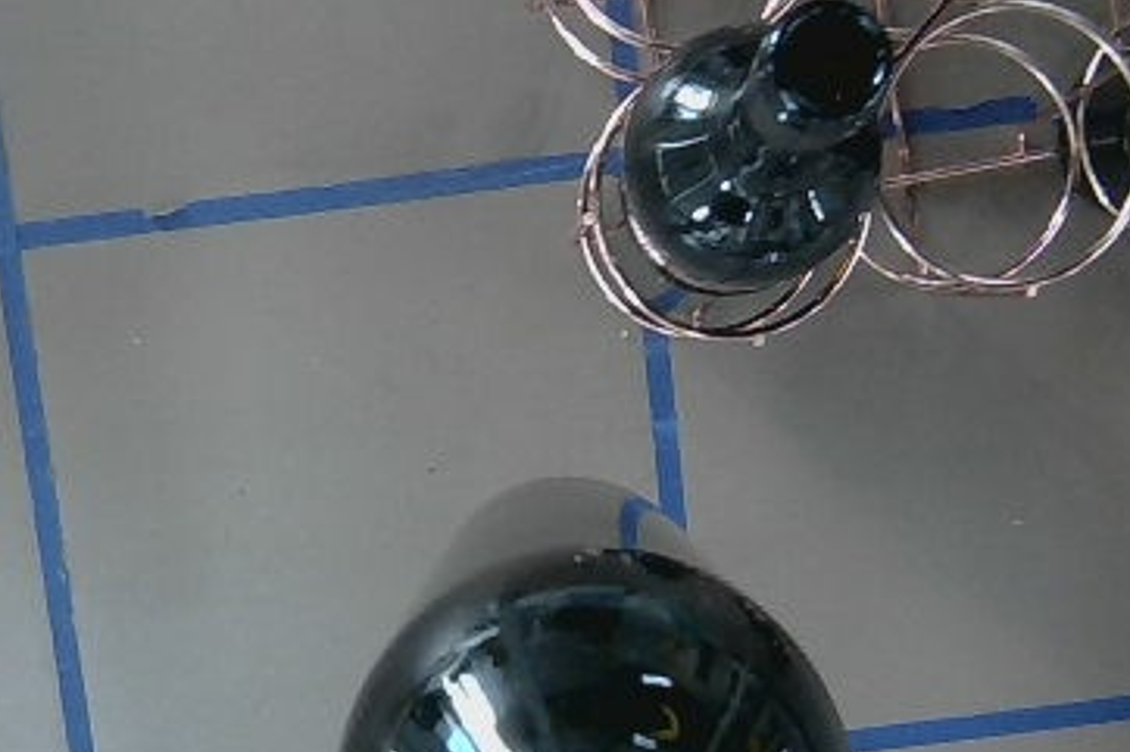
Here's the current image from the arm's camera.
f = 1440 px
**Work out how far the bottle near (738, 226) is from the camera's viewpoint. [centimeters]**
38.2

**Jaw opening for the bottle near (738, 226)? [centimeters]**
7.0

